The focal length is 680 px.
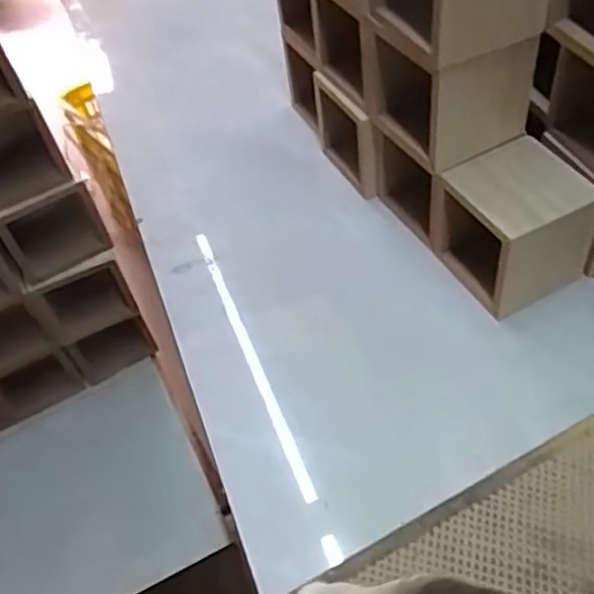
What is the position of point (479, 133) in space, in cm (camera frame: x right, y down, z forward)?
(14.1, -12.5, 51.6)

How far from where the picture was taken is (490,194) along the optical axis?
1.653ft

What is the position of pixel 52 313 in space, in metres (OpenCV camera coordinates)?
(-0.256, 0.018, 0.741)

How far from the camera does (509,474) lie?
1.414 ft

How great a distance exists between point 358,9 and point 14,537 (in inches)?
24.00

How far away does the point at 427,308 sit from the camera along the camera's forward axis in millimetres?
553

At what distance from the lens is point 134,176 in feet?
2.267

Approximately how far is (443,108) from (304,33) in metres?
0.221

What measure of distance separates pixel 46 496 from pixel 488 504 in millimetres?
519

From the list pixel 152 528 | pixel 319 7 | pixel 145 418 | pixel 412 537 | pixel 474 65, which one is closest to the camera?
pixel 412 537

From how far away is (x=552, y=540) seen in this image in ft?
1.313

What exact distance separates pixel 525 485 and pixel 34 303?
20.49 inches

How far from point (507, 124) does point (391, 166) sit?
11.5 centimetres

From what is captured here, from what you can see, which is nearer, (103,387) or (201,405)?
(201,405)

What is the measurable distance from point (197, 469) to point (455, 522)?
1.288ft

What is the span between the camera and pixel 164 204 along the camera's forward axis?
66.2 cm

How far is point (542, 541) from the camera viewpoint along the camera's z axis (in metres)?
0.400

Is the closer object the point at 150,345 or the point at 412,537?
the point at 412,537

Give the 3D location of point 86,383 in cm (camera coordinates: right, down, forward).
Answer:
(-25.1, 10.5, 83.5)

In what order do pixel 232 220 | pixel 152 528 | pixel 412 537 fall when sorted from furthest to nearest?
pixel 152 528
pixel 232 220
pixel 412 537

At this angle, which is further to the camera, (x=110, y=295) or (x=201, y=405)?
(x=110, y=295)

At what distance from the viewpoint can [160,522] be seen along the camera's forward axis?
2.327 feet

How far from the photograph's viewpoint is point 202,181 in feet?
2.229
